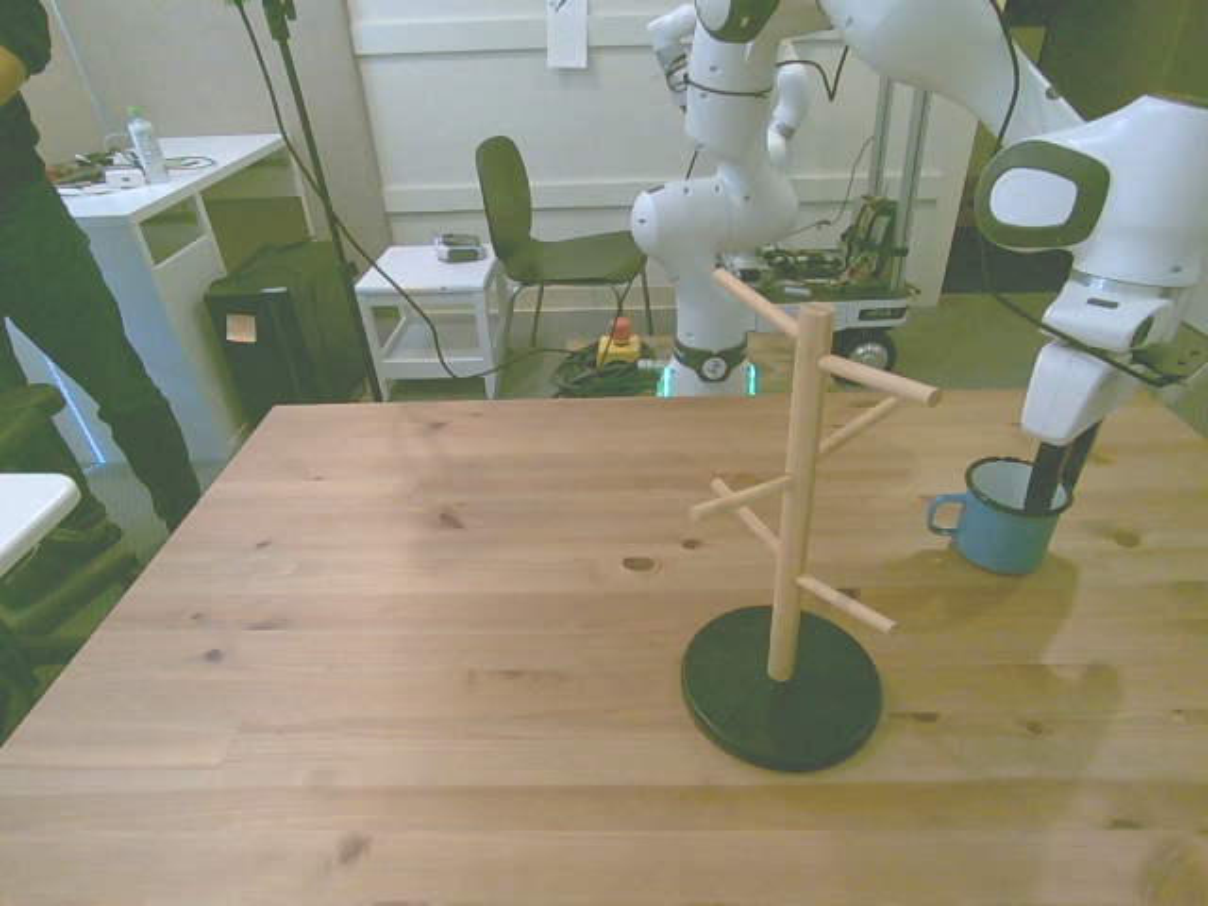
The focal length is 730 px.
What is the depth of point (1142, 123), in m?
0.539
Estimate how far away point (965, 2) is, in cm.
65.0
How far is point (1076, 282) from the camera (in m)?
0.598
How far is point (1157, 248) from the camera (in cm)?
55.0
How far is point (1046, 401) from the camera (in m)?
0.577
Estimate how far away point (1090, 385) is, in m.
0.555
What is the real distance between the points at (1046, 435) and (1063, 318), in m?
0.092
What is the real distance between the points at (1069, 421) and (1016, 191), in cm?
19.6
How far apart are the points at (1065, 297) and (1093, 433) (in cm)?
15.7
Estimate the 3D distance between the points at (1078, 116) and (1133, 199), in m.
0.181
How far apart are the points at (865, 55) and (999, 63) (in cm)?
12.4
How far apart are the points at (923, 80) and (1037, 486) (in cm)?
40.3
